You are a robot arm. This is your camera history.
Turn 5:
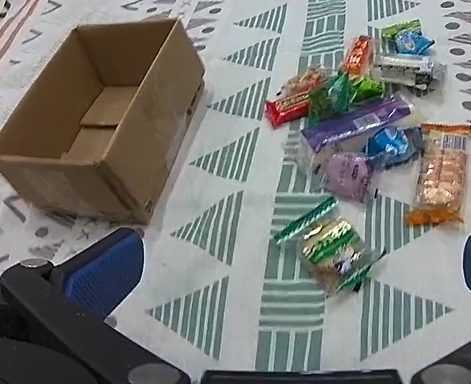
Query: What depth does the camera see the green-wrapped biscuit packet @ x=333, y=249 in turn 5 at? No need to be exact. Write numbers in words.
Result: Forty centimetres
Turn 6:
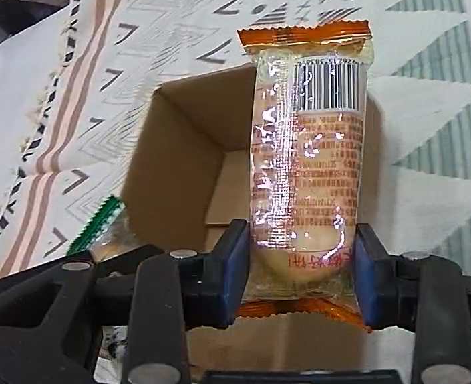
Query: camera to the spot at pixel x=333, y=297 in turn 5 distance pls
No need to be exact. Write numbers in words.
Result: Forty centimetres
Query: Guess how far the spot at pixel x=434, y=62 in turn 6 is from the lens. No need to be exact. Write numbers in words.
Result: Thirty-six centimetres
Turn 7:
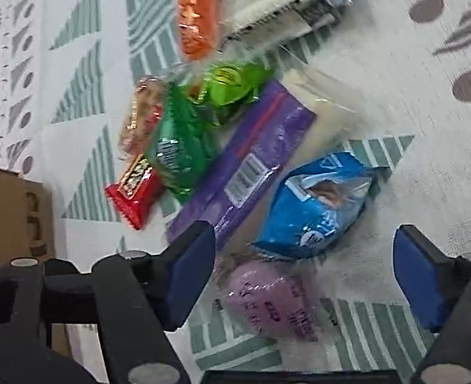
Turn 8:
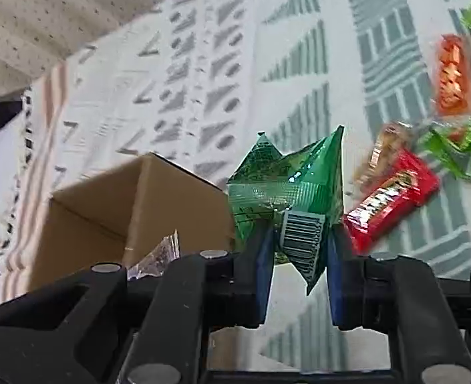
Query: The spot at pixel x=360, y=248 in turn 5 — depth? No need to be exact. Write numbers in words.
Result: Thirty-nine centimetres
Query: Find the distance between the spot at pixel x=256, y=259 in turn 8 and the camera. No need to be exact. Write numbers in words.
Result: Eleven centimetres
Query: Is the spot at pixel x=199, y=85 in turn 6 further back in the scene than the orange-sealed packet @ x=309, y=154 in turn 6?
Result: Yes
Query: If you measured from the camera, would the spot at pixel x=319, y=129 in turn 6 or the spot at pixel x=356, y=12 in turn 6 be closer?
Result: The spot at pixel x=319, y=129 in turn 6
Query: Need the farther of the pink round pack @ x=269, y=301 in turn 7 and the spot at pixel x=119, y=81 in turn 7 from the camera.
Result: The spot at pixel x=119, y=81 in turn 7
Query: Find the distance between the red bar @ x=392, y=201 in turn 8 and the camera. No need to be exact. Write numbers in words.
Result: Twenty-nine centimetres
